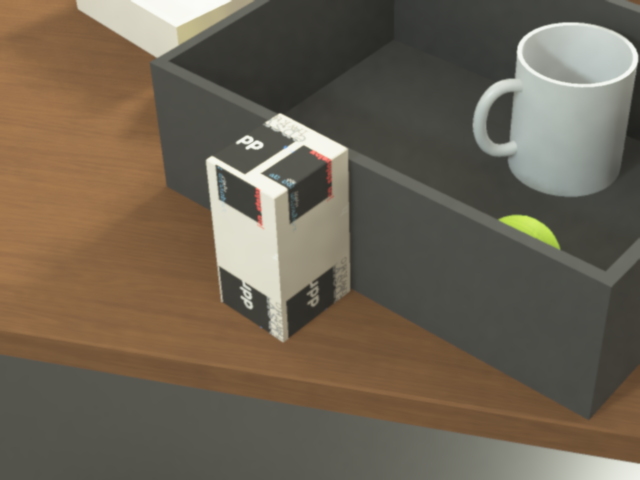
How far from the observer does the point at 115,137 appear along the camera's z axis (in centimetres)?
108.4

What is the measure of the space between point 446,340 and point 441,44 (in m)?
0.364

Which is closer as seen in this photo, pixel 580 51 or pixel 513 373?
pixel 513 373

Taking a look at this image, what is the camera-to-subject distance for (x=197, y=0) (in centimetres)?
125.3

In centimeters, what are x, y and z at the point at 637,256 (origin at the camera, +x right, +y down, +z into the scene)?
(19.5, 1.0, 76.9)

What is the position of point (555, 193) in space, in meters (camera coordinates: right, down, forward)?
(0.188, -0.037, 1.002)

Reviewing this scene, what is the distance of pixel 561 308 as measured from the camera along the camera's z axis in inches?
31.04

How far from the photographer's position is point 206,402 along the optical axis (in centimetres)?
170.7

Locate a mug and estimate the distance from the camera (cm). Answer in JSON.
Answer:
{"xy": [565, 117], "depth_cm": 95.3}

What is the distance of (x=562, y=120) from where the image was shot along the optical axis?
956mm

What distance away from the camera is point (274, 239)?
82.8 cm

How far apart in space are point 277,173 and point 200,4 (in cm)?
47.3

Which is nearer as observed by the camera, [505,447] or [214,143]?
[214,143]

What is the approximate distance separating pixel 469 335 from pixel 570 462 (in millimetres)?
808

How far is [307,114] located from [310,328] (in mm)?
263

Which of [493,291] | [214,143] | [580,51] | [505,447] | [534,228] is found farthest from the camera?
[505,447]

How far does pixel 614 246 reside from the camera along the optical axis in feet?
3.129

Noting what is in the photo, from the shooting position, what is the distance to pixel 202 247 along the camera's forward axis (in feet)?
3.185
